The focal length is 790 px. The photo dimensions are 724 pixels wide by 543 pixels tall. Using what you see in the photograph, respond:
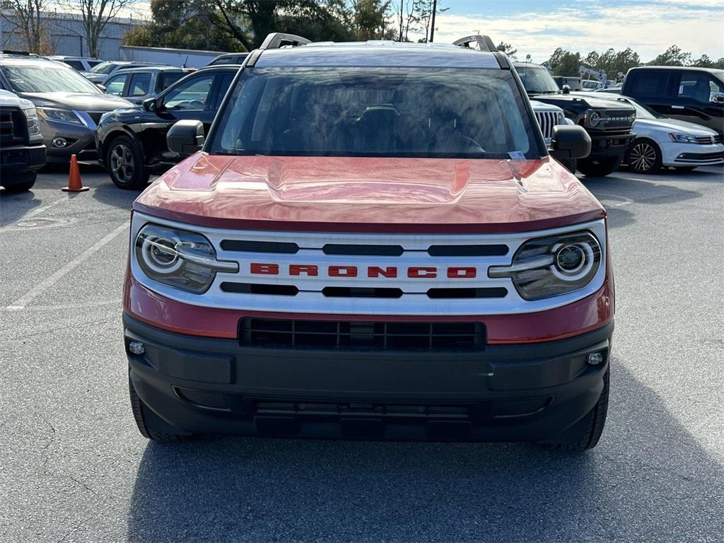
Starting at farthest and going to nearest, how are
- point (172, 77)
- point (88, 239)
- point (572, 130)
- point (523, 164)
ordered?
point (172, 77)
point (88, 239)
point (572, 130)
point (523, 164)

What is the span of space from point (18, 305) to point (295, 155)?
296 cm

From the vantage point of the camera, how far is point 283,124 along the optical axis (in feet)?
13.8

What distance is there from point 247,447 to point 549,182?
1777mm

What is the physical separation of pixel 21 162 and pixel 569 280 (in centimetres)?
886

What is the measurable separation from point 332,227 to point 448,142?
1.54m

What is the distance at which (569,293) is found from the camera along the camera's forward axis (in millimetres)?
2881

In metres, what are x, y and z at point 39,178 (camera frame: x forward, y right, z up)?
(12.37, -5.03, 1.45)

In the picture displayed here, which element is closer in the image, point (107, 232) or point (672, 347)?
point (672, 347)

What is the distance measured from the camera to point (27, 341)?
4.96m

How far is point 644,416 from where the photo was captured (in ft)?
13.2

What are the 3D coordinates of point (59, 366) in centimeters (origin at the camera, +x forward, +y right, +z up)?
(454, -173, -54)

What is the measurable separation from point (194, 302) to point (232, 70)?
885 cm

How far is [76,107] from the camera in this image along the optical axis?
495 inches

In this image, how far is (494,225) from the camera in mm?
2771

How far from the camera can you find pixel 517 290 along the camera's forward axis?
281cm

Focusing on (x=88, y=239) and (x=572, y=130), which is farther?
(x=88, y=239)

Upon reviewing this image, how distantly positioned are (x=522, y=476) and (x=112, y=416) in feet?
6.50

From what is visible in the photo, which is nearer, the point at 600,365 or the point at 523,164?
the point at 600,365

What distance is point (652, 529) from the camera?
2982 mm

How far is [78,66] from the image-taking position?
32.9 metres

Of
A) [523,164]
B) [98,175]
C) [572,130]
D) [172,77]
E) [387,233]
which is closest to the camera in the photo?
[387,233]

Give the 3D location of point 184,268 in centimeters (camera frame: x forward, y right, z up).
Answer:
(290, -65, 1)
